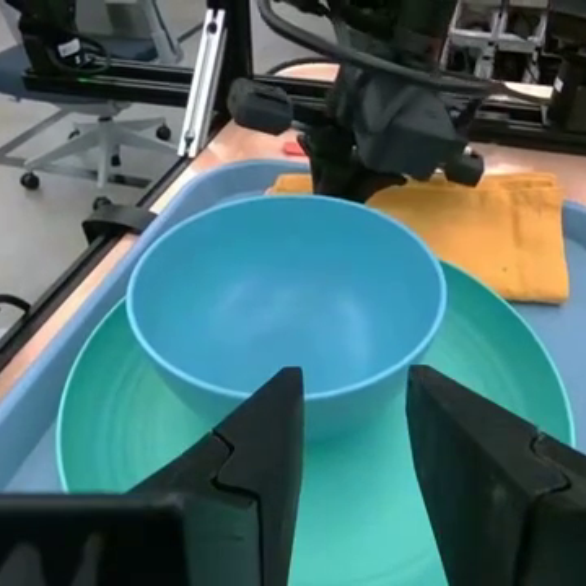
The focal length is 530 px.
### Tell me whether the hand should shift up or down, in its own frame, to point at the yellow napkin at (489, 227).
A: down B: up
A

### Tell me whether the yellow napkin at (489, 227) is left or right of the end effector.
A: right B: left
A

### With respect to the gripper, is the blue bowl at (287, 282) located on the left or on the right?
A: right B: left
B

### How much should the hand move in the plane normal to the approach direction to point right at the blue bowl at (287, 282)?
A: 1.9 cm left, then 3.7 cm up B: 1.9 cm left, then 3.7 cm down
B

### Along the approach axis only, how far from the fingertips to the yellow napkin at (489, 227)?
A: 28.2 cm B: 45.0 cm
A

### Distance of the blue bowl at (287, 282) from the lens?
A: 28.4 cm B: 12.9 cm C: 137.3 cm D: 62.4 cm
A

